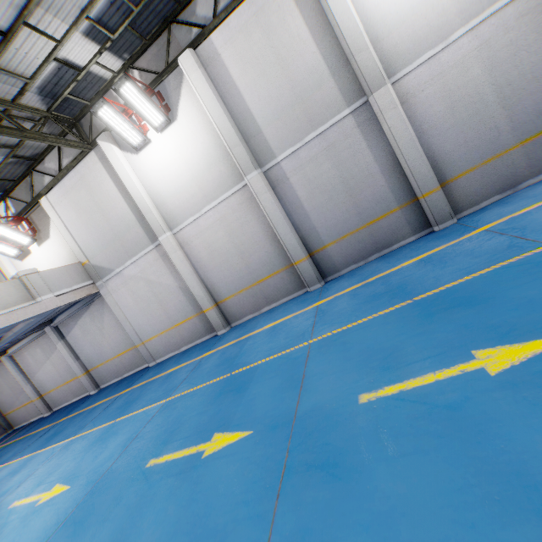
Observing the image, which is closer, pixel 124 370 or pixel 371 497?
pixel 371 497

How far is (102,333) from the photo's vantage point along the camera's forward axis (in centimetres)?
1205

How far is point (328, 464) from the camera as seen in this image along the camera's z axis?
2.60m

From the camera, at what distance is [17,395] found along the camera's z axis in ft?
48.5

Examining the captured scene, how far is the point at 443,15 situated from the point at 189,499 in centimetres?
1061

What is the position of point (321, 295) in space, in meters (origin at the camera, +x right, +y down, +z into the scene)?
(1.45, 0.69, 7.79)

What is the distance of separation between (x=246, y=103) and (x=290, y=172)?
7.75 feet

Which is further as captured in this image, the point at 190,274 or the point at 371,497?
the point at 190,274

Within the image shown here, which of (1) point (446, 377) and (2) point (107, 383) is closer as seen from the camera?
(1) point (446, 377)

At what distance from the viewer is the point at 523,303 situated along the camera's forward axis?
10.4ft

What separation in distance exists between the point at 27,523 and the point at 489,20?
45.5ft

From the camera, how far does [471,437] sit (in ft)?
7.01

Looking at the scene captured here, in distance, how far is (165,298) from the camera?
10.5 metres

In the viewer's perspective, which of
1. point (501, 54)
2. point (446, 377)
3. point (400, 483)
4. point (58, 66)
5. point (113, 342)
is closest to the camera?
point (400, 483)

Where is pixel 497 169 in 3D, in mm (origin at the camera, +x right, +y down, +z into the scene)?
(5812, -2597, 6953)

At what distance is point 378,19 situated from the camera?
676cm

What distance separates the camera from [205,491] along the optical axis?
314 centimetres

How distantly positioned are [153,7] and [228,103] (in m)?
3.03

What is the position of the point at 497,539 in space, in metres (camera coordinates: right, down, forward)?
(1.31, 1.54, 1.56)

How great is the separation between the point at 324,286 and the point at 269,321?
2.01 m

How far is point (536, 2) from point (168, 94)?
30.9ft

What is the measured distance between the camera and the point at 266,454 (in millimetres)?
3164

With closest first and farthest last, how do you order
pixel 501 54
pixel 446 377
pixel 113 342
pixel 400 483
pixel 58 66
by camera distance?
pixel 400 483
pixel 446 377
pixel 501 54
pixel 58 66
pixel 113 342
